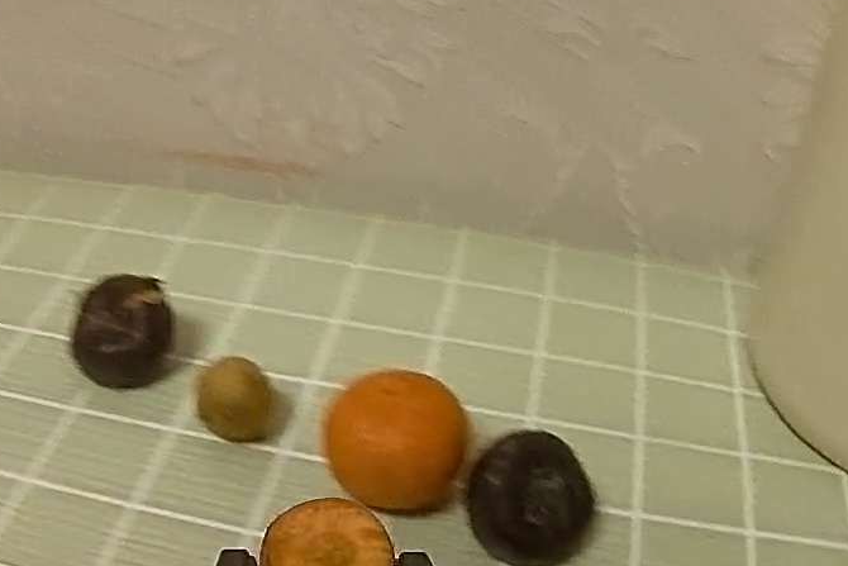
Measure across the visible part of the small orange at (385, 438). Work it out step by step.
Physical size ≈ 4.1 cm
Edge pixels: (323, 430), (464, 450)
Size in pixels = √((464 − 323)² + (450 − 430)²) = 142 px
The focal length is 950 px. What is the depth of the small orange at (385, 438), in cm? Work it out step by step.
Depth = focal length × physical size ÷ size in pixels = 950 × 4.1 ÷ 142 = 27.4 cm
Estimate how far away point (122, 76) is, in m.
0.425
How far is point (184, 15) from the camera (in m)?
0.398
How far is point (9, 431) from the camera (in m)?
0.312
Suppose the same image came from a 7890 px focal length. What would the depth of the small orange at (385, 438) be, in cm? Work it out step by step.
Depth = focal length × physical size ÷ size in pixels = 7890 × 4.1 ÷ 142 = 227.8 cm
